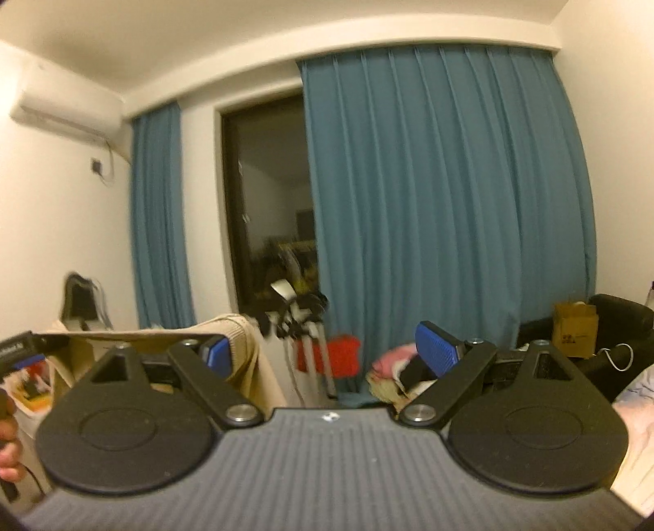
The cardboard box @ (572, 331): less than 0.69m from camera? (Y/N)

N.

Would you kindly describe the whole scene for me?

The photo shows an indoor room with pale walls and long fabric hanging partly across a dark window. A black and grey gripper fills the foreground, with a pile of fabric, a small cardboard box and other belongings behind it. Part of a hand is visible at the left edge.

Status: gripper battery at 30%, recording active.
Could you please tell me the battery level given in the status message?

It is at 30%.

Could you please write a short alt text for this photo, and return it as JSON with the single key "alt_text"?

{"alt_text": "A gripper's view of a lived-in room with blue curtains, a dark window and assorted household items."}

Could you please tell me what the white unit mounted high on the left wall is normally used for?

It is an air conditioner, normally used to cool or heat a room.

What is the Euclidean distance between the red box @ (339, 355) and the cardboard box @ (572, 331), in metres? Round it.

1.3m.

